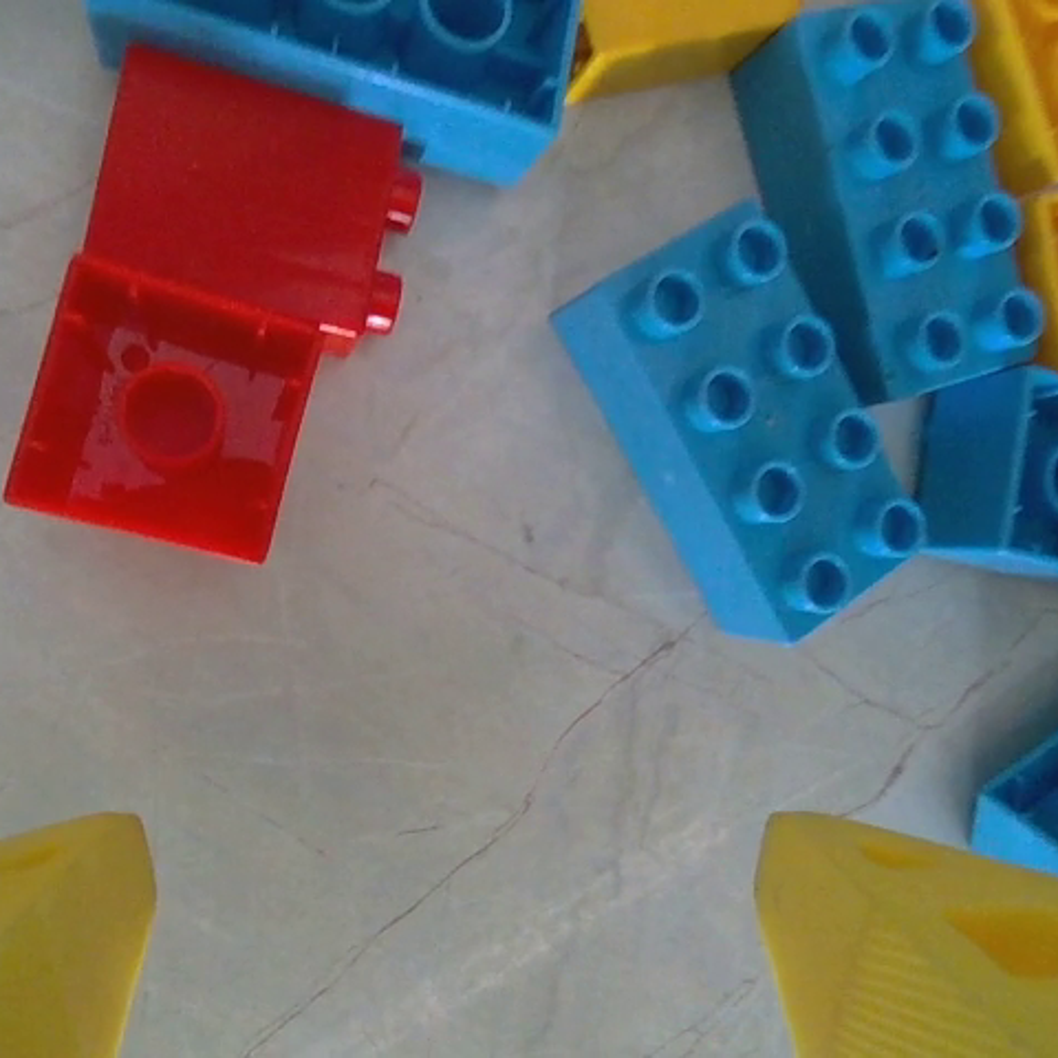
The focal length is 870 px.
With scissors working up from the picture's bottom, which of the red brick at x=208, y=243 or the blue brick at x=750, y=419 do they reach first? Answer: The blue brick.
From the camera's view, which of the two is not the rightmost: the red brick at x=208, y=243 or the blue brick at x=750, y=419? Answer: The red brick.
Should a rope on the blue brick at x=750, y=419 be pulled rightwards to centre it in the frame? Answer: No.
